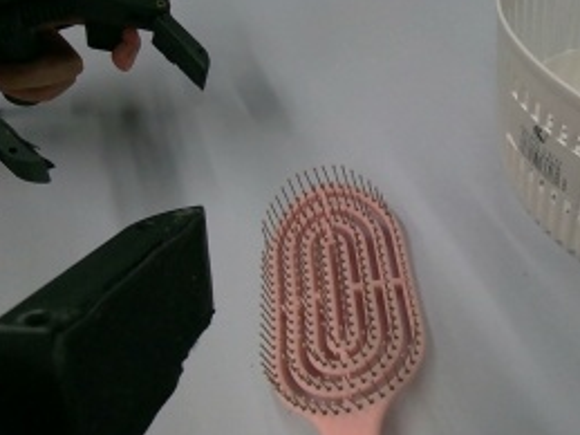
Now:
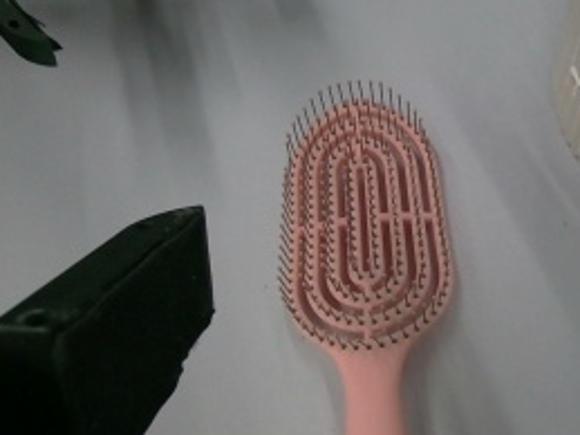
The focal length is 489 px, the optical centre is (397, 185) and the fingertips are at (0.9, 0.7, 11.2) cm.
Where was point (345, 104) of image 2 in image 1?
[314, 188]
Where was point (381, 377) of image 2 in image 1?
out of view
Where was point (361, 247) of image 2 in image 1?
[337, 317]
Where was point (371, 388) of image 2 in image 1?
out of view
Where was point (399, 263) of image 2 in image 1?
[372, 328]
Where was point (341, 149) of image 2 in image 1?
[313, 228]
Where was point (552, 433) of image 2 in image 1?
out of view
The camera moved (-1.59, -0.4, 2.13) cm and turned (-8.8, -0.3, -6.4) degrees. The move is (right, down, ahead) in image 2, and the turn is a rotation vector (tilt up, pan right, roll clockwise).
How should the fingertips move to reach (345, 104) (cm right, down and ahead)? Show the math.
In image 1: (314, 188)
Lens distortion: small
With the camera's turn undone = (314, 188) rotated by (8.8, 0.3, 6.4) degrees = (320, 103)
Shift in x = 320 - 345 = -25 px
Pixels from centre = 320 - 397 = -77 px
Depth = (focal length · move right - pixels from centre · move ahead) / shift = (489 · (-1.59) - (-77) · 2.13) / (-25) = (-777.51 - (-164.01)) / (-25) = -613.5 / (-25) = 24.5 cm
Right of the camera = (x - centre x) · depth / focal length = (345 - 397) · 24.5 / 489 = -2.6 cm
Down from the camera = (y - centre y) · depth / focal length = (104 - 185) · 24.5 / 489 = -4.1 cm
From the fingertips = (right, down, depth) - fingertips = (-2.6, -4.1, 24.5) - (0.9, 0.7, 11.2) = (-3.5, -4.8, 13.3) cm
Between the fingers? no
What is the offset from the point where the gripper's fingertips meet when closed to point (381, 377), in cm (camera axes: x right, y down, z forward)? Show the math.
In image 1: out of view, so can't triangulate
Estimated depth ≈ 17.4 cm
Right of the camera = (x - centre x) · depth / focal length = (381 - 397) · 17.4 / 489 = -0.6 cm
Down from the camera = (y - centre y) · depth / focal length = (377 - 185) · 17.4 / 489 = 6.8 cm
From the fingertips = (right, down, depth) - fingertips = (-0.6, 6.8, 17.4) - (0.9, 0.7, 11.2) = (-1.5, 6.1, 6.2) cm
Between the fingers? no
